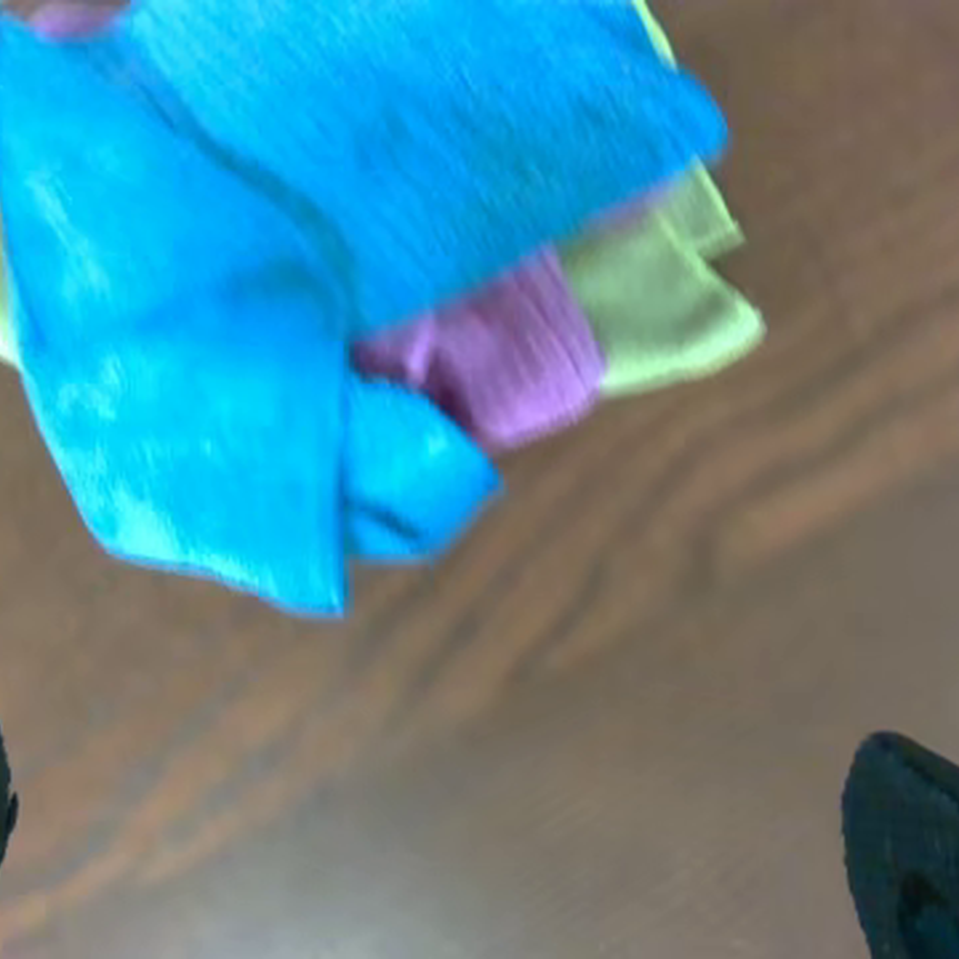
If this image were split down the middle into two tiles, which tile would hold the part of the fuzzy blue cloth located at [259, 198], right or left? left
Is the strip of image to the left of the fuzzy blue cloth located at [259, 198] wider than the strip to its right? no
